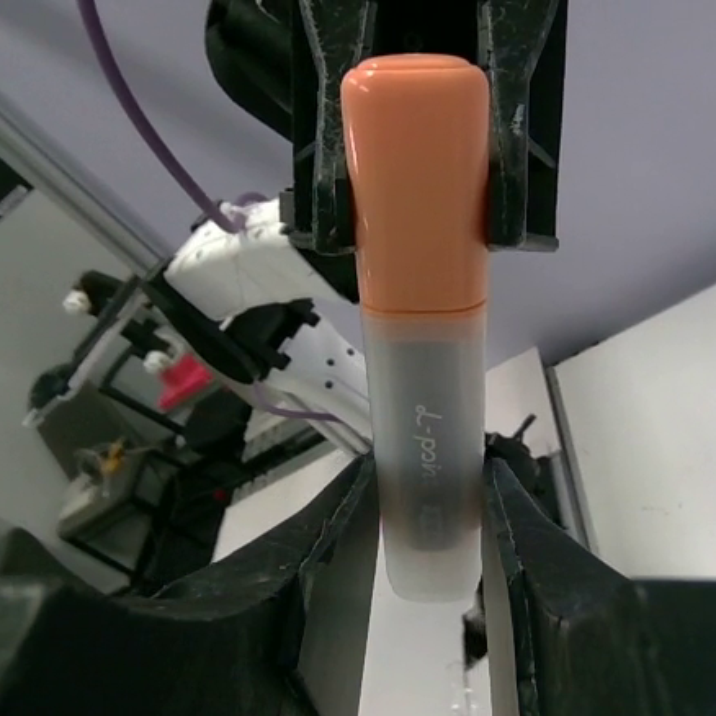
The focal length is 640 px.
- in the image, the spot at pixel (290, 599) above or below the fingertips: Below
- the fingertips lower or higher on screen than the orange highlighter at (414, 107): Lower
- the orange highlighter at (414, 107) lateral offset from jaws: Left by 0.1 centimetres
